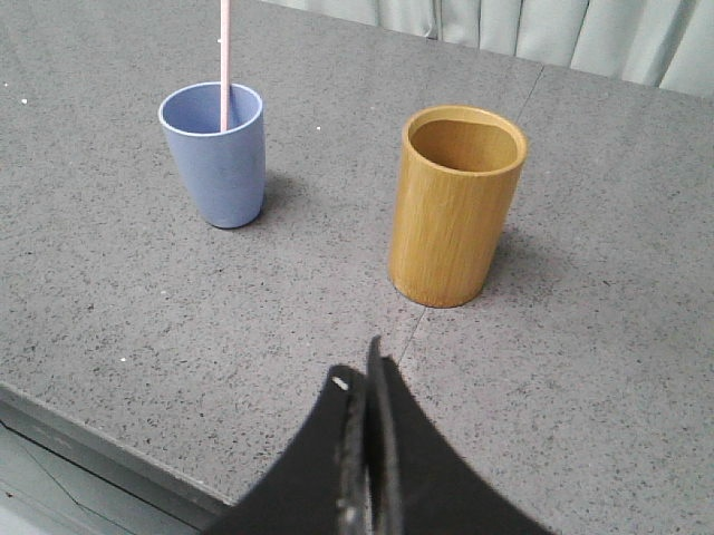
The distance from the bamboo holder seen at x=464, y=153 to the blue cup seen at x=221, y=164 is 184 millimeters.
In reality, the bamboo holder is 75 millimeters wide.
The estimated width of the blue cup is 69 millimeters.
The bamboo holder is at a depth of 407 millimeters.
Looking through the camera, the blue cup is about 421 millimeters away.
